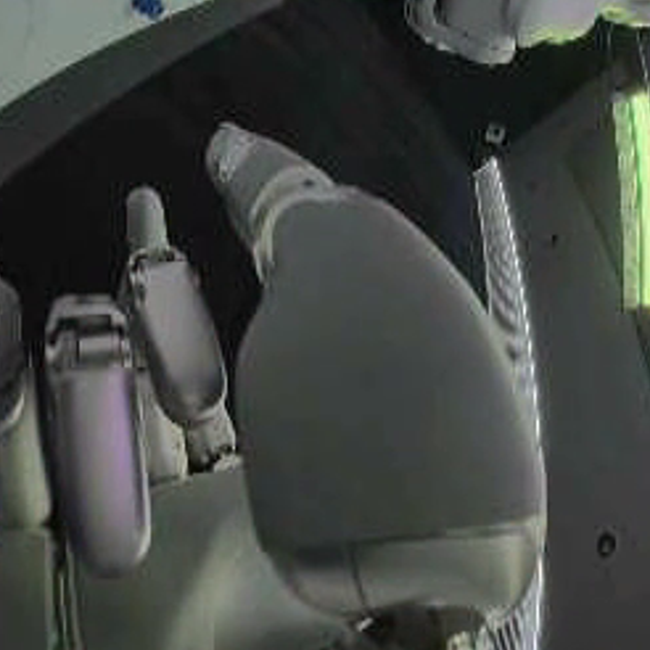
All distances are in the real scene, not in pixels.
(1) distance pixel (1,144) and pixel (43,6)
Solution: 111 mm
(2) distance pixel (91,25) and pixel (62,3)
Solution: 45 mm
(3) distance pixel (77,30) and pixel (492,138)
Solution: 2985 mm
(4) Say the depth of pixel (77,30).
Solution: 166 mm
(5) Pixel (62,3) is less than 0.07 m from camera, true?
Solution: No
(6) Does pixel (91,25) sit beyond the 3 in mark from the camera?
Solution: Yes
